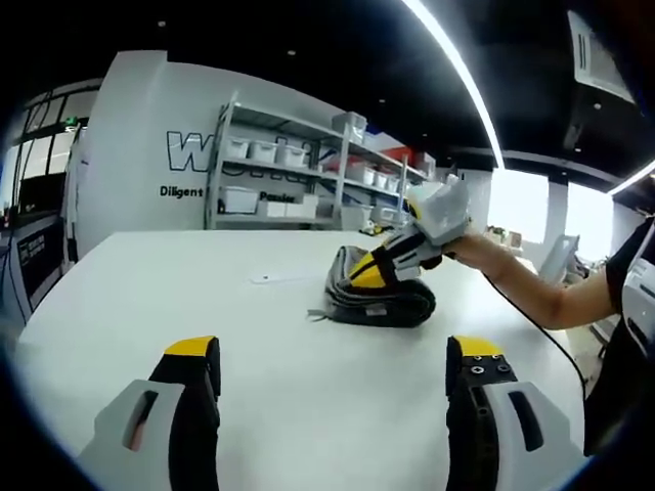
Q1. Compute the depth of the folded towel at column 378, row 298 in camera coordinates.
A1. Estimated at 29.9 cm.

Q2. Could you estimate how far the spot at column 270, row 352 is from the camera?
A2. Roughly 21.2 cm.

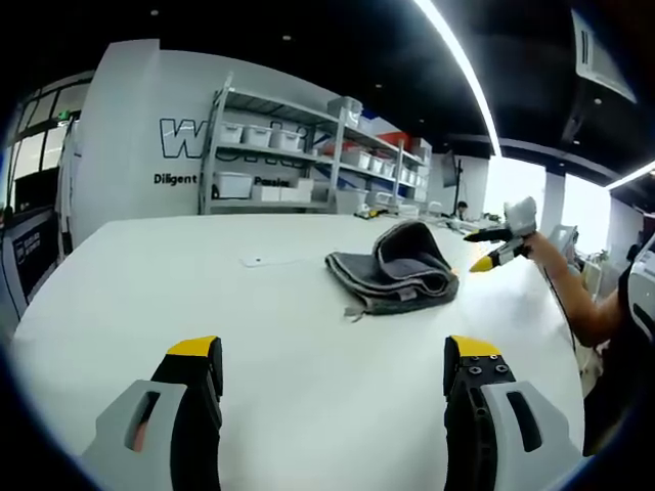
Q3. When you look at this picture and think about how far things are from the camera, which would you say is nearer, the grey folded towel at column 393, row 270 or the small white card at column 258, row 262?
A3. The grey folded towel, by the look of it.

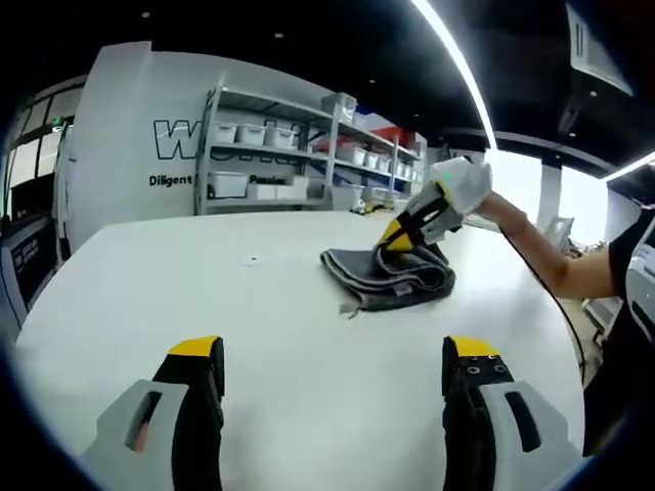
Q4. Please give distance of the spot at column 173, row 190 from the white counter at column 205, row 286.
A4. Approximately 238.2 cm.

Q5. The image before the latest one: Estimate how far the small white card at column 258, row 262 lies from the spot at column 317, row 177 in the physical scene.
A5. ~302.9 cm

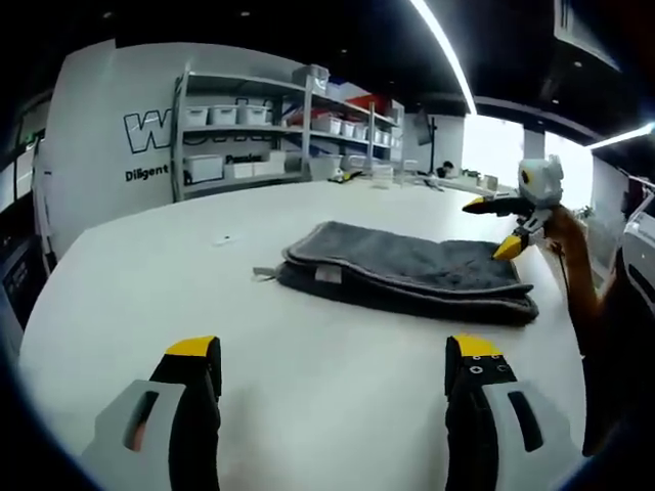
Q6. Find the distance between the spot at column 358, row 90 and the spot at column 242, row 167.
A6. approx 363.3 cm

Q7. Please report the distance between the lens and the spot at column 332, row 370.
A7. About 14.7 cm.

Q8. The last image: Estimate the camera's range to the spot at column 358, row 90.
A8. 396.8 cm, roughly.

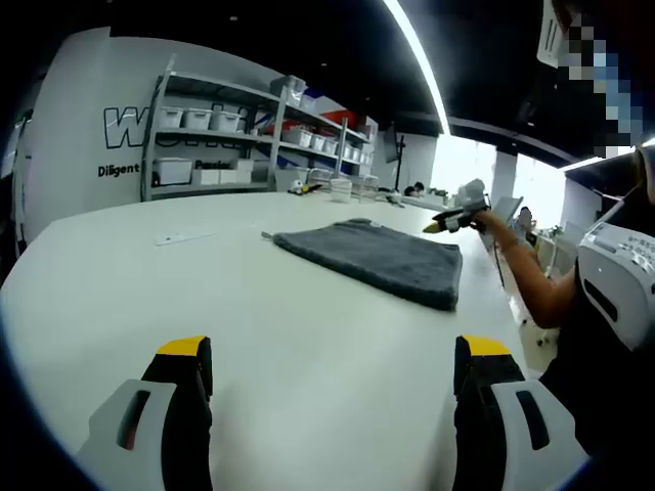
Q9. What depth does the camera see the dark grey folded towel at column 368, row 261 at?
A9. Looks like 36.5 cm.

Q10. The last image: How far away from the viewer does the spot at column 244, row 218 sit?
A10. Maybe 59.1 cm.

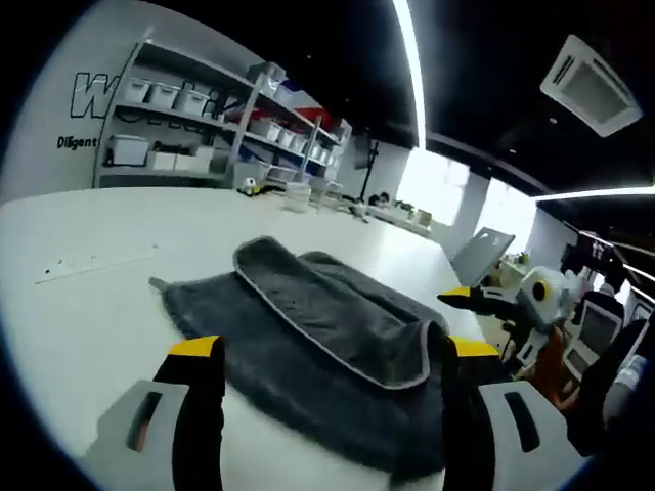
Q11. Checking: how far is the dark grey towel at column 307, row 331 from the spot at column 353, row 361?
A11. Somewhere around 6.2 cm.

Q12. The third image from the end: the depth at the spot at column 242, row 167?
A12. It's about 204.5 cm away.

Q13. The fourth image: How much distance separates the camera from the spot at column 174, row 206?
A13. I'd estimate 69.1 cm.

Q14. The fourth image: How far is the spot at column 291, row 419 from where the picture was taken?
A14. Maybe 10.4 cm.

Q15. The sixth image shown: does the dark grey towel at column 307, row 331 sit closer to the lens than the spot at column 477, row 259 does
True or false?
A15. True.

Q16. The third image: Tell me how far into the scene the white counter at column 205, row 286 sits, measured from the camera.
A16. I'd say 28.2 cm.

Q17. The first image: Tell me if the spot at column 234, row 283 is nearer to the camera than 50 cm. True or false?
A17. True.

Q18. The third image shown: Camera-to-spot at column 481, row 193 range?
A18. I'd estimate 22.2 cm.

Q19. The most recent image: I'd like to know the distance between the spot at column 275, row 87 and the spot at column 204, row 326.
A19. 306.4 cm or so.

